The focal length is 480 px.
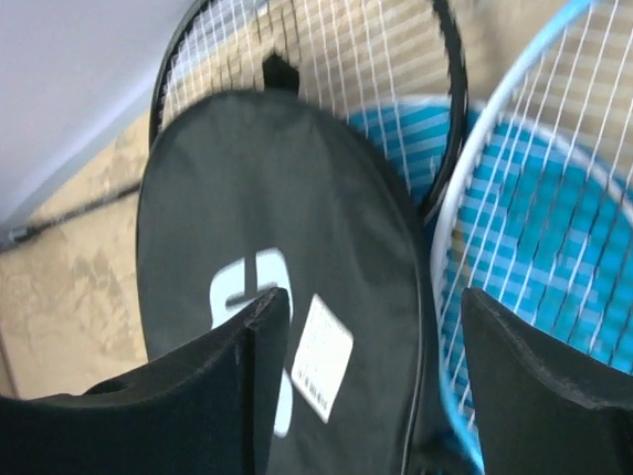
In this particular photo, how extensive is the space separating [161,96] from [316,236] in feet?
0.617

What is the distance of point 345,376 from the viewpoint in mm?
233

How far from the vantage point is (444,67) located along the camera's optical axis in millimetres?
219

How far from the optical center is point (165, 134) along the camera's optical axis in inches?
11.52

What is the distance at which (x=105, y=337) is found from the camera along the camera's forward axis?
46.9 cm

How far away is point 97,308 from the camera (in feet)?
1.546

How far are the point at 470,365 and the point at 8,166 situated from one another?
1.523ft

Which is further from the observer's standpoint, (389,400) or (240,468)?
(389,400)

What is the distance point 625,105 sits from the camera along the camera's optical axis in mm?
174

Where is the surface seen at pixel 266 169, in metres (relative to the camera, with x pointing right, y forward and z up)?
(-0.024, 0.246, 0.034)

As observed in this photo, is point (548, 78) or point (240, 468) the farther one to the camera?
point (548, 78)

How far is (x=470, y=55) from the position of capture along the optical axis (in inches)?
8.44

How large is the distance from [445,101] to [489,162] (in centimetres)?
3.6

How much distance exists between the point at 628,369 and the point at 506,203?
81 mm

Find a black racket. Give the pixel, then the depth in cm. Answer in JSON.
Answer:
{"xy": [345, 40], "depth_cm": 25.5}

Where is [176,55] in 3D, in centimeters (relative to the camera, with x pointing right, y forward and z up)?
(-9.3, 33.8, 12.2)

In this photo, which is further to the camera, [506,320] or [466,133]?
[466,133]

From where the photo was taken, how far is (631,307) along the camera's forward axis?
0.168m
